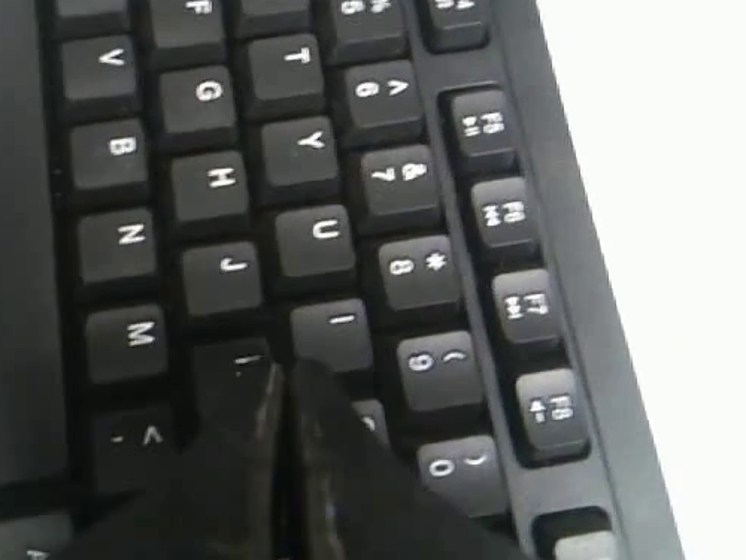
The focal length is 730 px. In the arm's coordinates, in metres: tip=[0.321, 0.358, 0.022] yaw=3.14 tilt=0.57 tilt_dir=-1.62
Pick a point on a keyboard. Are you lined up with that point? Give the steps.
Keyboard: at (176, 148)
Spot straight below the gripper: (280, 449)
Error right in the picture ≈ -0.022 m
Error up in the picture ≈ 0.059 m
Picture right, in the arm's axes = (cos(yaw), sin(yaw)) = (cos(3.14), sin(3.14)) = (-1.000, 0.002)
Picture up, in the arm's axes = (-sin(yaw), cos(yaw)) = (-0.002, -1.000)
Move = error right × picture right + error up × picture up = -0.022 × (-1.000, 0.002) + 0.059 × (-0.002, -1.000) = (0.022, -0.059) m
New position = tip + move = (0.321, 0.358) + (0.022, -0.059) = (0.343, 0.299) m
Length of the move = √(0.022² + (-0.059)²) = 0.063 m
Lined up (within 0.02 m)? 0.063 ≥ 0.02, so no
